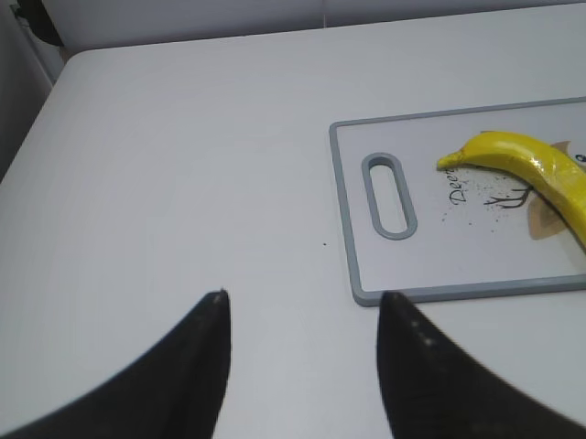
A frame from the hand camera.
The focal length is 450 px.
The photo places the board located at (366, 265) at a depth of 39.0 cm.
The vector from point (242, 318) to the board located at (366, 265) has a length of 11.5 cm.
Point (223, 198) sits 46.4 cm from the camera.
In camera coordinates, point (515, 239) has a depth of 38.9 cm.
The vector from point (515, 239) to point (435, 403) has a length of 35.3 cm.
